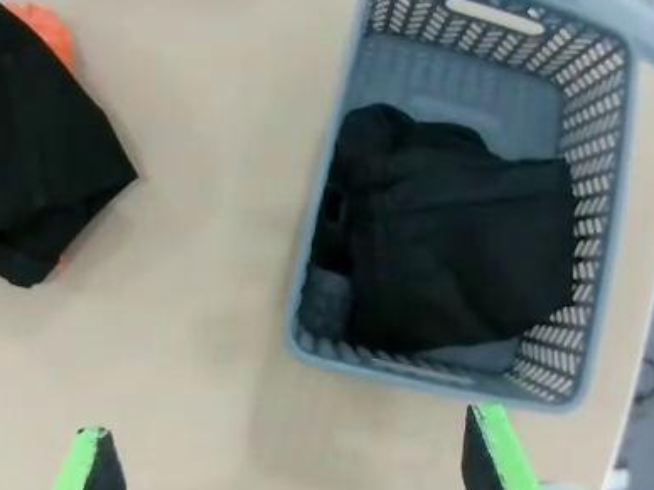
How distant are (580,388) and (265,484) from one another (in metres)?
0.279

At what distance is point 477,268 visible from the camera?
0.419 m

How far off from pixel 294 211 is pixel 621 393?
356mm

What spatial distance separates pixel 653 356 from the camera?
146.5 centimetres

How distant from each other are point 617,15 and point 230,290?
1.374 meters

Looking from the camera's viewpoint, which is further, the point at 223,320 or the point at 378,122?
the point at 223,320

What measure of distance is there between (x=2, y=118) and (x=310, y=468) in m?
0.386

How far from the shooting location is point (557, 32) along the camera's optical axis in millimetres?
459

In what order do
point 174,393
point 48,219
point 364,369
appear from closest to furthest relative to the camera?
point 364,369
point 48,219
point 174,393

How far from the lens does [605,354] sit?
0.536 metres

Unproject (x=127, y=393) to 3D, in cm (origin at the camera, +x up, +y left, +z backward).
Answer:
(-12.8, 17.4, -50.4)

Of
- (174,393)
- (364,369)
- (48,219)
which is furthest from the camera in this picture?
(174,393)

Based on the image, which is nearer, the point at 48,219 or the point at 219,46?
the point at 48,219

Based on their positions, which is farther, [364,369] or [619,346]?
[619,346]

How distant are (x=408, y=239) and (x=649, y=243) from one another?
0.295 m

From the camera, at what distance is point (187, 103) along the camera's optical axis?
525 mm

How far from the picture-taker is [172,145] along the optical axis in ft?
1.712

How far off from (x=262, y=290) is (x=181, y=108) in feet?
0.577

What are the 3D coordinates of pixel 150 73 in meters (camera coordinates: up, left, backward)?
(0.156, 0.158, -0.524)

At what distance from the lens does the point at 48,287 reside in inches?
19.85

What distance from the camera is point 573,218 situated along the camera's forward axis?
43.4 cm

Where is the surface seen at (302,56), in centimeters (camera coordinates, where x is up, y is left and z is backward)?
(17.0, 2.2, -53.6)

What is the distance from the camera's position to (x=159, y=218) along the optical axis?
516 mm
